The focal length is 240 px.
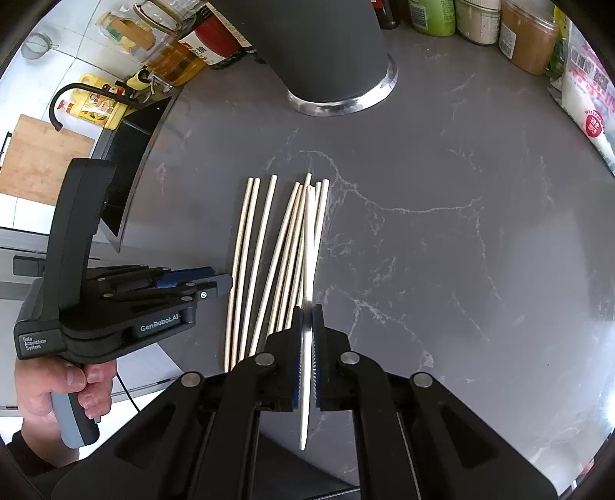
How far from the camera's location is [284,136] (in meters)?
0.20

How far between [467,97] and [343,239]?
171 millimetres

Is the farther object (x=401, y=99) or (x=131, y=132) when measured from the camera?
(x=131, y=132)

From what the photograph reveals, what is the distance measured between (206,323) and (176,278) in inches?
2.63

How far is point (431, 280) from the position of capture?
0.466ft

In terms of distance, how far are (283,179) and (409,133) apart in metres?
0.11

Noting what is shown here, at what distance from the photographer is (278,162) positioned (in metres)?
0.20

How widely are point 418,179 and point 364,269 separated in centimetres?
7.7

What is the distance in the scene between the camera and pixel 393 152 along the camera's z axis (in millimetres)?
159

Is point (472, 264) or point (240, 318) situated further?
point (240, 318)

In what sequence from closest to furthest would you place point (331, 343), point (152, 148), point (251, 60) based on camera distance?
point (331, 343) < point (251, 60) < point (152, 148)

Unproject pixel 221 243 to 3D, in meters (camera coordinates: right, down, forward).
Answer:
(-0.081, -0.011, 0.220)

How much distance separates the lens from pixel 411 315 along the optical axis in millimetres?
145

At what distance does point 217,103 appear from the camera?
0.26 m

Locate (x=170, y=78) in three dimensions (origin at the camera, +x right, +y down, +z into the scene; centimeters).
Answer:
(-25.5, -33.4, 29.7)

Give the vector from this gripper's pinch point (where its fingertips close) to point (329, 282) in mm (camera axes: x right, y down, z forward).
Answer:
(17, -16, 43)

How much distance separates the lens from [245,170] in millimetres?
217

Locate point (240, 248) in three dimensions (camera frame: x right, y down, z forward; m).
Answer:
(-0.058, -0.006, 0.207)

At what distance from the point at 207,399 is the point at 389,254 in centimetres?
13.8

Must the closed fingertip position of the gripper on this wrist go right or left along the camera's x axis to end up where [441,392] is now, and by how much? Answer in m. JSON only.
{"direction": "right", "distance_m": 0.042}

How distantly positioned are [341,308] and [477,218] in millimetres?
118

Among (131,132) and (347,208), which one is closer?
(347,208)

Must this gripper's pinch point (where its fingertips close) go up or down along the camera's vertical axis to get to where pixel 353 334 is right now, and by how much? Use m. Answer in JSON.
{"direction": "down", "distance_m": 0.020}

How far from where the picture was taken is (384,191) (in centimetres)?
16.0

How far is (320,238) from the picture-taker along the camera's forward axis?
0.584 ft

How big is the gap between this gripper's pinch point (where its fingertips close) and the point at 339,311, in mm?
45

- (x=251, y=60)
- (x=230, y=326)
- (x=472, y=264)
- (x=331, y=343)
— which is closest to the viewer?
(x=331, y=343)
